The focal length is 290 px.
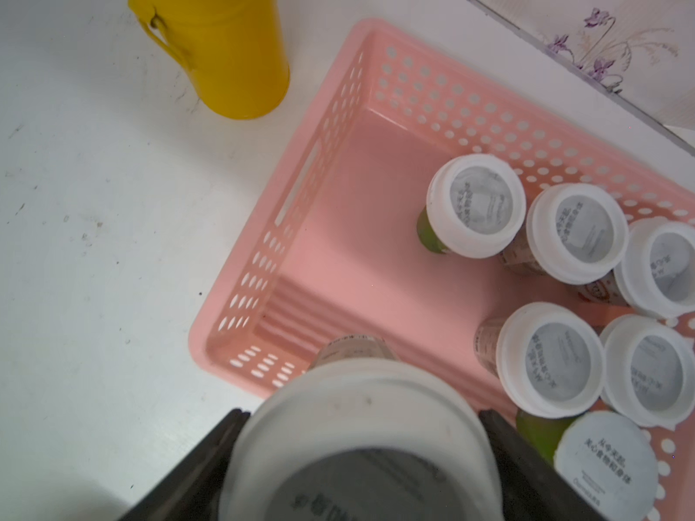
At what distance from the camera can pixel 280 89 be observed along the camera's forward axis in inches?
11.05

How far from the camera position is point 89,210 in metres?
0.26

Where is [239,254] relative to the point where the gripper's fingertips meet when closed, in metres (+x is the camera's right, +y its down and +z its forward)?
(-0.071, -0.054, 0.092)

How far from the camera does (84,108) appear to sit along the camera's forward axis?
270mm

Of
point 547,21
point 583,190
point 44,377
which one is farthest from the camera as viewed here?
point 547,21

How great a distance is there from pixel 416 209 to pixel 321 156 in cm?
10.5

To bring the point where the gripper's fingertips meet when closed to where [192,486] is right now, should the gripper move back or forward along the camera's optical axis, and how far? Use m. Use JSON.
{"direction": "back", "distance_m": 0.025}

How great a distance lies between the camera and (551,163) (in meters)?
0.25

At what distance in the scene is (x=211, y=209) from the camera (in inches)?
10.55

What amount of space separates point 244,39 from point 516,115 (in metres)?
0.22

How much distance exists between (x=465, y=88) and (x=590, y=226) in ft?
0.45

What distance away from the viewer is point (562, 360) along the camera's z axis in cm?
19.6

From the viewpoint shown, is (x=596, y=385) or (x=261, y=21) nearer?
(x=596, y=385)

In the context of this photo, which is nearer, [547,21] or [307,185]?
[307,185]

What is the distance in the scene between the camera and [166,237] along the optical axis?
26.1cm

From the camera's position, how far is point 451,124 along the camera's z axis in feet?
0.87

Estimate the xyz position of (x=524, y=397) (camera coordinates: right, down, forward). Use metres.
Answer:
(0.120, 0.087, 0.195)

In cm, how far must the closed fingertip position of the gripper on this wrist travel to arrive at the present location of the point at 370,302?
17.4

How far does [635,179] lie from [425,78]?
0.18 m

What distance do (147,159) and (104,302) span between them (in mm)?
122

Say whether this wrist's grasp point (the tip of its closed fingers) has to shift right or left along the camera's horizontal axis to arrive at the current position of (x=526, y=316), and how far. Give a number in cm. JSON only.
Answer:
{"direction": "right", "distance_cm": 12.2}

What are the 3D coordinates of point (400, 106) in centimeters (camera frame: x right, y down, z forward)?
(5.1, -13.6, 27.4)

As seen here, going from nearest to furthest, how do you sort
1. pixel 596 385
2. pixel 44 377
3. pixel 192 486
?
pixel 192 486, pixel 596 385, pixel 44 377

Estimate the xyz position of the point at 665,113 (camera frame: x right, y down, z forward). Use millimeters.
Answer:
(382, -164, 339)

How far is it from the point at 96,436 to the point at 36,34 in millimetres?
338

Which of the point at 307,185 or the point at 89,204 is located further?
the point at 89,204

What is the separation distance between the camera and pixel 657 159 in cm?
31.8
